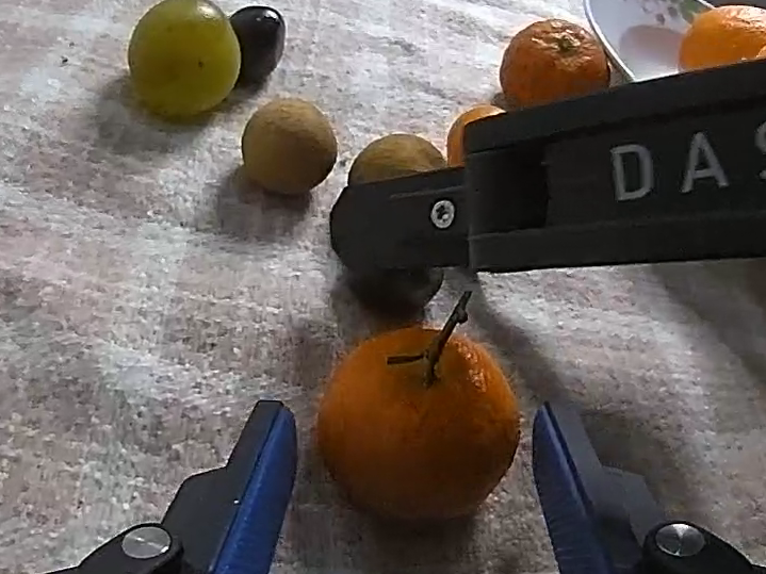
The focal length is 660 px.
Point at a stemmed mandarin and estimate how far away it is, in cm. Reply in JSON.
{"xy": [421, 438], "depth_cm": 11.0}
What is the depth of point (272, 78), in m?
0.202
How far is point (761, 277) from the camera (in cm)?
23.0
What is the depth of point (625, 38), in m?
0.278
